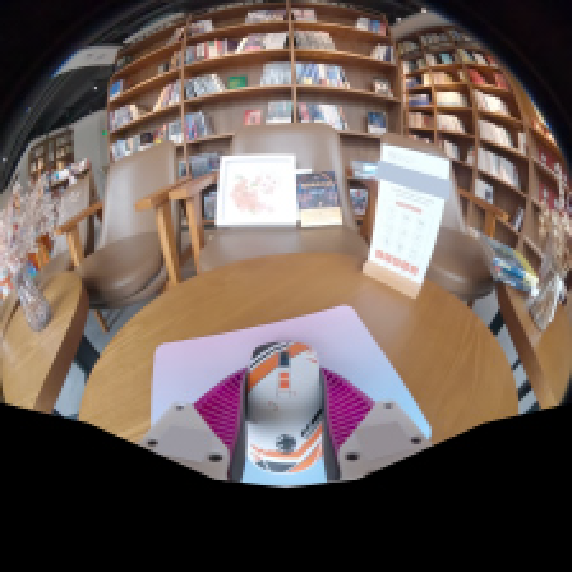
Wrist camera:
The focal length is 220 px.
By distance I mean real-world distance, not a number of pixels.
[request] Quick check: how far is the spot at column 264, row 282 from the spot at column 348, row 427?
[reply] About 28.4 cm.
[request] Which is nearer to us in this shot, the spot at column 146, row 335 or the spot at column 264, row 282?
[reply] The spot at column 146, row 335.
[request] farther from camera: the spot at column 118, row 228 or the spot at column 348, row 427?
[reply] The spot at column 118, row 228.
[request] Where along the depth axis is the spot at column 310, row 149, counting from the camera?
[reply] About 76.6 cm.
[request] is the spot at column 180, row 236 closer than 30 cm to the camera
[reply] Nope.
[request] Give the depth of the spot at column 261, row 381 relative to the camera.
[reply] About 13.3 cm.
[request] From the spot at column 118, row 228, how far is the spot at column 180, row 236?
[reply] About 38.7 cm.
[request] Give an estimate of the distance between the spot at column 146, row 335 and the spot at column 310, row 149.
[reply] About 84.2 cm.
